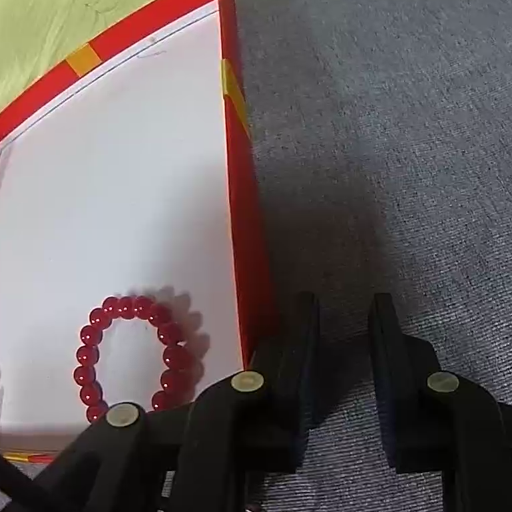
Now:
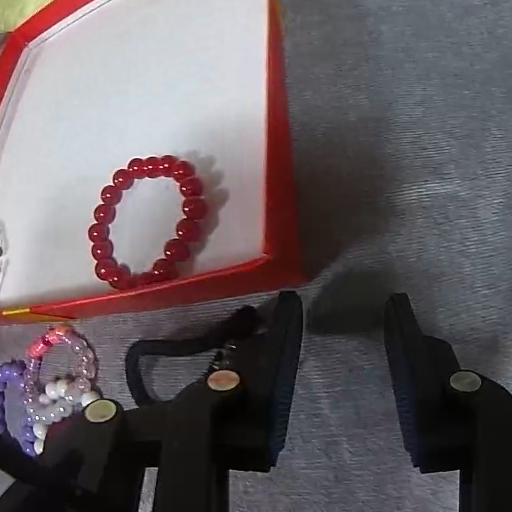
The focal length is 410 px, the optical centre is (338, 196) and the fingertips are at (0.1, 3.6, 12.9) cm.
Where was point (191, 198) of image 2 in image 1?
[172, 347]
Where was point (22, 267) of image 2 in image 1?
[17, 398]
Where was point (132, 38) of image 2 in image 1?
[94, 144]
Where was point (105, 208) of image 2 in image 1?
[87, 349]
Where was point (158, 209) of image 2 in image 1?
[140, 354]
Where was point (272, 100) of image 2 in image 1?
[237, 227]
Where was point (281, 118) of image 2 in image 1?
[253, 248]
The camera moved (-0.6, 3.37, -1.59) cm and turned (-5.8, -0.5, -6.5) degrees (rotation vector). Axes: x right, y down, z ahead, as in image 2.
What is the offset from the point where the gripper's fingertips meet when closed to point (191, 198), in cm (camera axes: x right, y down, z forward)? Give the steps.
Match in image 1: (172, 347)
Lens distortion: too large to triangulate
Depth by eye ≈ 15.8 cm
Right of the camera ≈ -6.0 cm
Down from the camera ≈ 0.1 cm
From the fingertips = (right, down, depth) − fingertips = (-6.0, 0.1, 15.8) − (0.1, 3.6, 12.9) = (-6.1, -3.5, 2.9) cm
Between the fingers? no
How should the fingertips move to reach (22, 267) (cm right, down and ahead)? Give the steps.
Match in image 1: (17, 398)
Lens distortion: too large to triangulate
Depth by eye ≈ 18.1 cm
Right of the camera ≈ -18.1 cm
Down from the camera ≈ 4.0 cm
From the fingertips = (right, down, depth) − fingertips = (-18.1, 4.0, 18.1) − (0.1, 3.6, 12.9) = (-18.2, 0.4, 5.2) cm
Between the fingers? no
